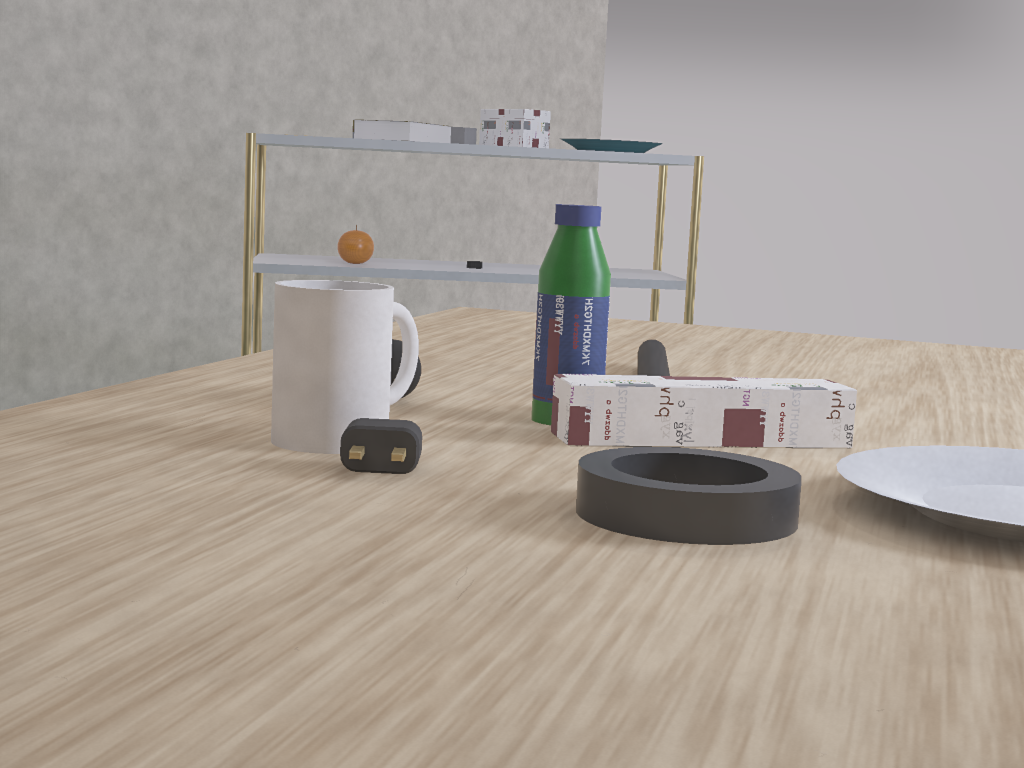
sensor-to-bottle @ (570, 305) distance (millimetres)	926
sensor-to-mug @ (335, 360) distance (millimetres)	804
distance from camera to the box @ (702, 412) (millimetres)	884
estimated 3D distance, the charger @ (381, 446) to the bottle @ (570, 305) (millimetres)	212
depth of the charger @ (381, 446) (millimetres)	763
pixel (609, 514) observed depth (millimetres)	665
